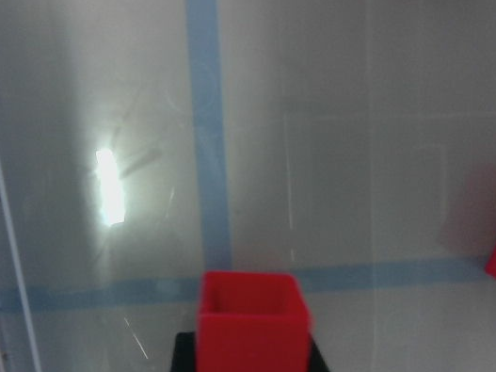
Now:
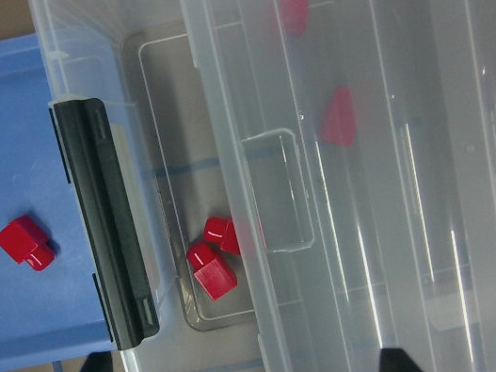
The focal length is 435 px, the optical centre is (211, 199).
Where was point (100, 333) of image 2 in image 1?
out of view
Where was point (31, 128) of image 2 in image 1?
out of view
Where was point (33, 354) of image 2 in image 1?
out of view
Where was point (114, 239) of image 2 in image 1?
out of view
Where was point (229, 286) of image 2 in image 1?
out of view
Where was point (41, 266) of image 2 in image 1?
out of view
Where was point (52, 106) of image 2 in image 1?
out of view
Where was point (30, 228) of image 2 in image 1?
out of view
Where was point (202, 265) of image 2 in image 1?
out of view
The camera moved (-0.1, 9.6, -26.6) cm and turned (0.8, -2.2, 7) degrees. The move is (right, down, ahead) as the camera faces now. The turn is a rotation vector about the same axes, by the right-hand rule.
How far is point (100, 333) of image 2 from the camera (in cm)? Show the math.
In image 1: out of view, so can't triangulate
Estimated depth ≈ 48.1 cm
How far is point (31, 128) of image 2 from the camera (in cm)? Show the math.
In image 1: out of view, so can't triangulate
Estimated depth ≈ 45.7 cm
